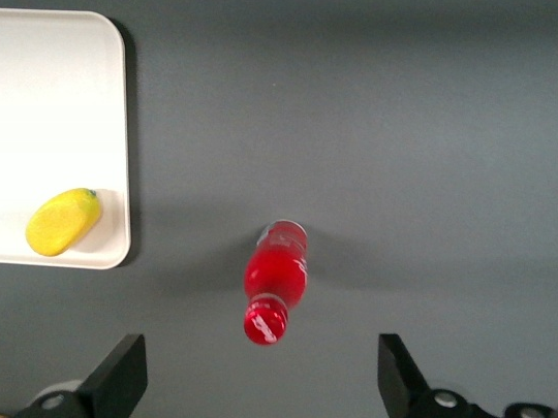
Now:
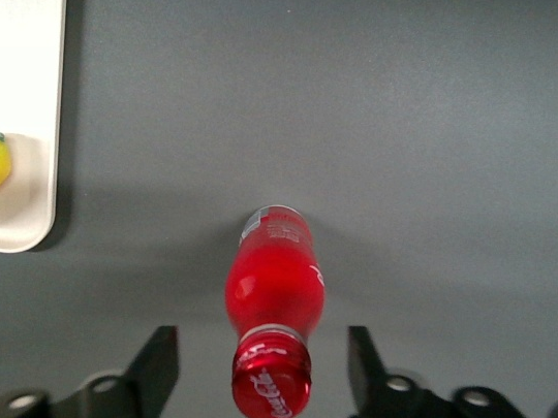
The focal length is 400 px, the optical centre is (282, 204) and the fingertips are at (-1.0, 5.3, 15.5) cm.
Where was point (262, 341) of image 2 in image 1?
[258, 301]
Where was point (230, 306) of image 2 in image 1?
[246, 285]
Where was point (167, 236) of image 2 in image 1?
[207, 248]
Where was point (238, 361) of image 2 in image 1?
[246, 313]
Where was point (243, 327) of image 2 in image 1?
[251, 295]
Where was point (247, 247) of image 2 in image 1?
[257, 250]
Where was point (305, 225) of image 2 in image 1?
[302, 234]
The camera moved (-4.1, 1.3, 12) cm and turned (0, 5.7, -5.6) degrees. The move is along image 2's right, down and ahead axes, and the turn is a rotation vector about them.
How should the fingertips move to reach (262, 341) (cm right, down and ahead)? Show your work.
Match in image 1: (258, 301)
Lens distortion: small
Without the rotation = (258, 301) rotated by (0, -5.7, 5.6) degrees = (208, 297)
Shift in x = 208 − 262 = -54 px
Pixels from centre = 208 − 282 = -74 px
Depth = (focal length × move right − pixels from centre × move ahead) / shift = (400 × (-4.1) − (-74) × 12) / (-54) = (-1640 − (-888)) / (-54) = -752 / (-54) = 13.9 cm
Right of the camera = (x − centre x) × depth / focal length = (262 − 282) × 13.9 / 400 = -0.7 cm
Down from the camera = (y − centre y) × depth / focal length = (341 − 204) × 13.9 / 400 = 4.8 cm
From the fingertips = (right, down, depth) − fingertips = (-0.7, 4.8, 13.9) − (-1.0, 5.3, 15.5) = (0.3, -0.5, -1.6) cm
Would closing now pinch that exact spot? yes
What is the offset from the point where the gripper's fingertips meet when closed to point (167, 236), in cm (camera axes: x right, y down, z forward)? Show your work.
Match in image 1: (207, 248)
Lens distortion: small
Without the rotation = (207, 248) rotated by (0, -5.7, 5.6) degrees = (161, 239)
Shift in x = 161 − 167 = -6 px, too small to triangulate
Estimated depth ≈ 30.7 cm
Right of the camera = (x − centre x) × depth / focal length = (167 − 282) × 30.7 / 400 = -8.8 cm
Down from the camera = (y − centre y) × depth / focal length = (236 − 204) × 30.7 / 400 = 2.5 cm
From the fingertips = (right, down, depth) − fingertips = (-8.8, 2.5, 30.7) − (-1.0, 5.3, 15.5) = (-7.8, -2.8, 15.2) cm
Would closing now pinch that exact spot? no
